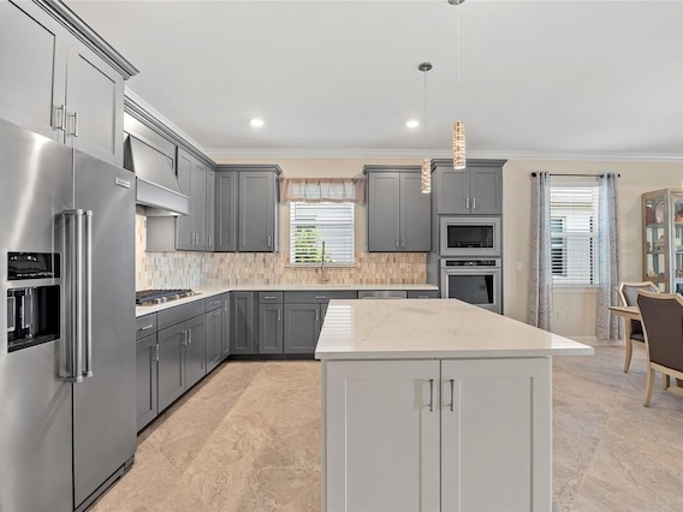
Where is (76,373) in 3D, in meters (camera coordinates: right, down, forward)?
(-1.21, 0.53, 1.78)

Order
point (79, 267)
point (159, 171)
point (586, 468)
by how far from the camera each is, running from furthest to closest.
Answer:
point (159, 171) → point (586, 468) → point (79, 267)

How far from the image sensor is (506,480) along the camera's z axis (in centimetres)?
151

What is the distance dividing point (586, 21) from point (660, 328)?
7.59ft

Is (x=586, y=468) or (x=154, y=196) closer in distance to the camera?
(x=586, y=468)

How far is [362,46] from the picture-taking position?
2684mm

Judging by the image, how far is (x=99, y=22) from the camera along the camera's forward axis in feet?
8.08

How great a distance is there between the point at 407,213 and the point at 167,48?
124 inches

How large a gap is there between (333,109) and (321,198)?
1.52 metres

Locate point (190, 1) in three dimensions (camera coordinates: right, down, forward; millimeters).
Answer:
(-878, -1485, 2264)

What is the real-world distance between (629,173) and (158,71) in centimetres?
600

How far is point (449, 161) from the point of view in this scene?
467cm

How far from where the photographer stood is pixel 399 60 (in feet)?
9.42

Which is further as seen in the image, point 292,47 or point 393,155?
point 393,155

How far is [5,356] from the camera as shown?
4.87 feet

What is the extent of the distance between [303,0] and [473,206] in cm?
319

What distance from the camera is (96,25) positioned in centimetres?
250

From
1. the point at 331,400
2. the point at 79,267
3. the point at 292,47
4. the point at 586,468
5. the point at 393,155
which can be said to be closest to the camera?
the point at 331,400

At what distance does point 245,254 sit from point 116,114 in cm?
299

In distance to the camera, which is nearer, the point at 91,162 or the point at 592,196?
the point at 91,162

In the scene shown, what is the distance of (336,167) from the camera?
17.3 feet

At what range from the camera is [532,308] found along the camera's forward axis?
5.11 m

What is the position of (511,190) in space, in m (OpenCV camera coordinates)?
(2.38, -0.92, 5.31)
